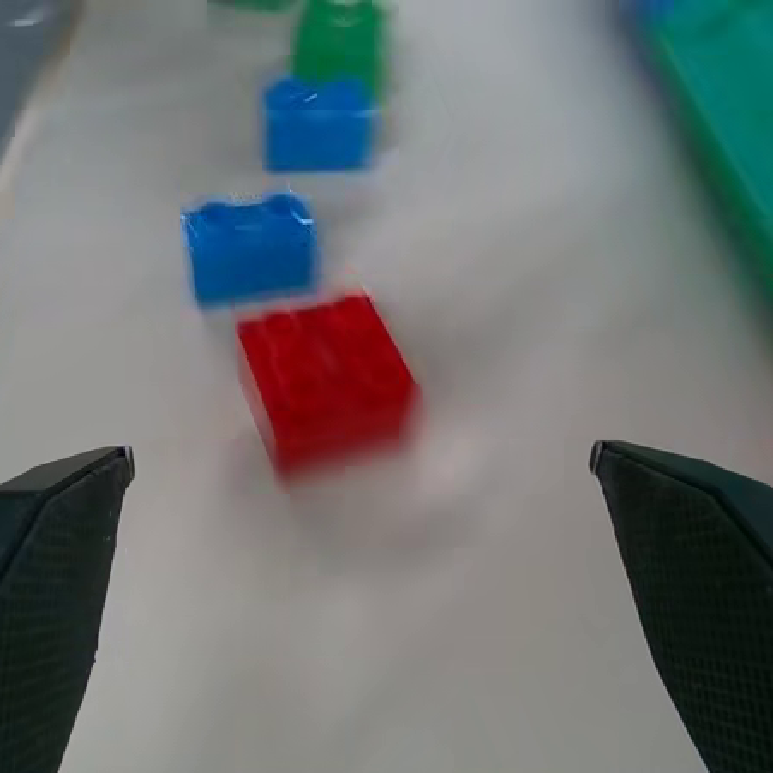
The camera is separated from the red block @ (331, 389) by 0.143 metres.
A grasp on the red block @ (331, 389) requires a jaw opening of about 0.034 metres.
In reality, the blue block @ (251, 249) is 0.031 metres wide.
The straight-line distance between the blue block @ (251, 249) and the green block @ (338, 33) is 0.101 metres.
